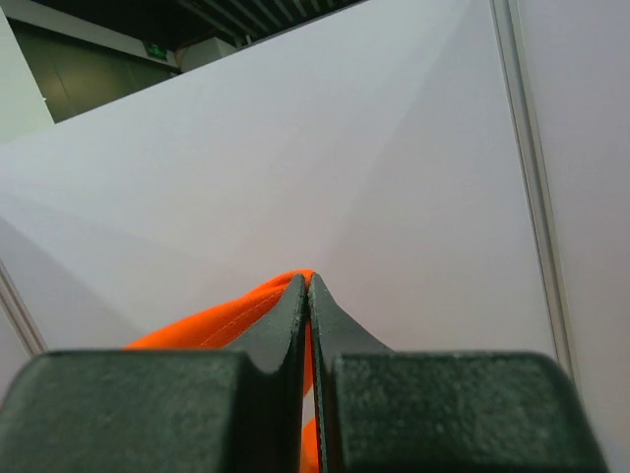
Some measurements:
Quick sanity check: the spot at [367, 50] more than 160 centimetres out from the camera? No
Give me the direct distance from the spot at [83, 131] to the spot at [470, 64]. In cm, please. Round it. Say it as you would aloud. Seventy-seven centimetres
What depth does the camera see the spot at [83, 131] at, in cm? Round it. Say it as you would aloud. Seventy-nine centimetres
which one is more distant the spot at [422, 135] or the spot at [63, 273] The spot at [63, 273]
